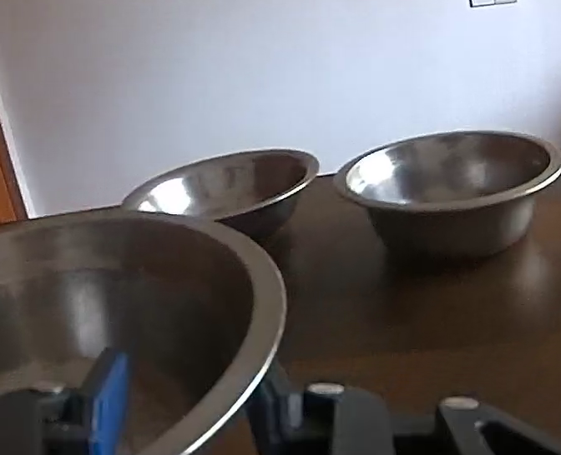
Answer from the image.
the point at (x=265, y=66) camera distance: 2.04 meters
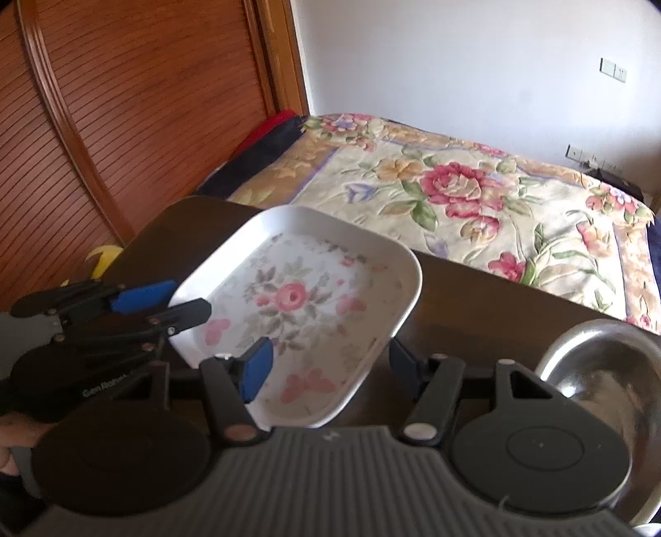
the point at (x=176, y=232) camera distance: 0.29 meters
